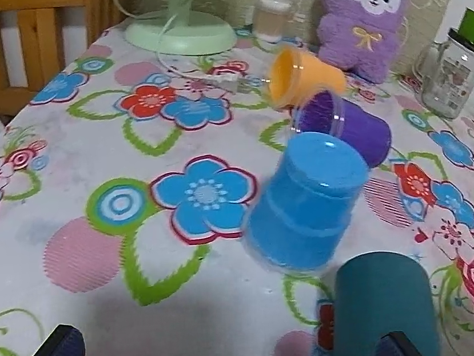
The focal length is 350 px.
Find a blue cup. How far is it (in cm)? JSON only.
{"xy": [298, 222], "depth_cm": 20.7}
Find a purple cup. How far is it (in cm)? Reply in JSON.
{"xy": [359, 126], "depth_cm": 27.8}
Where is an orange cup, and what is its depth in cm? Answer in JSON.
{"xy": [298, 75], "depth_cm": 33.1}
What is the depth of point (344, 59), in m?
0.47
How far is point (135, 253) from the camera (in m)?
0.23
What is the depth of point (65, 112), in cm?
32.1
